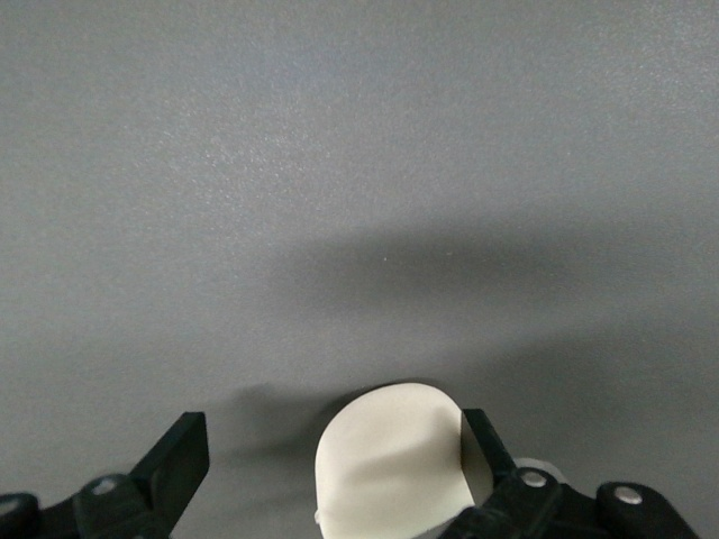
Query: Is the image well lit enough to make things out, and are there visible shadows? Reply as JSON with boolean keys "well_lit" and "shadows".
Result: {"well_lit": true, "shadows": true}
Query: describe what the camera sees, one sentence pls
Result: Two black gripper fingers reach in from the bottom edge over a plain grey surface, with a smooth cream-coloured rounded object by the right finger.
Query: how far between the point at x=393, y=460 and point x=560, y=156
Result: ~0.13 metres
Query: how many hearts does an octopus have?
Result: Three hearts
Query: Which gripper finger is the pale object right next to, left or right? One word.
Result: Right
